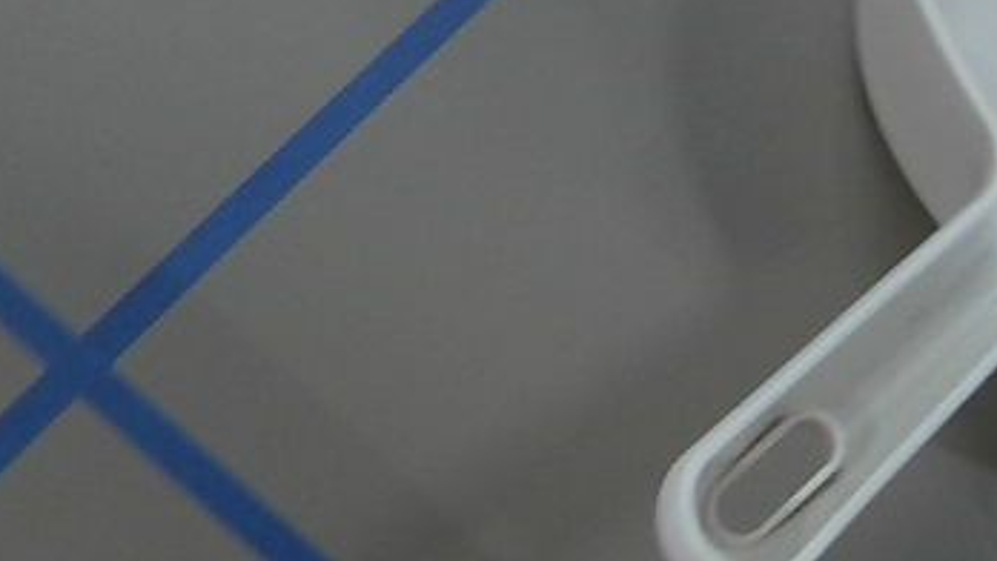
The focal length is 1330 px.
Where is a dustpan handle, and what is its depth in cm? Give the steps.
Location: (875, 382)
Endpoints: (798, 353), (906, 460)
Size in pixels = sqrt((906 - 798)**2 + (460 - 353)**2) = 152 px
True size ~ 3.3 cm
Depth = focal length * true size / size in pixels = 1330 * 3.3 / 152 = 28.9 cm
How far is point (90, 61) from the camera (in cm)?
34.7
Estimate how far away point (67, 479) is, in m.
0.317
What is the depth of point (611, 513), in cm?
33.9
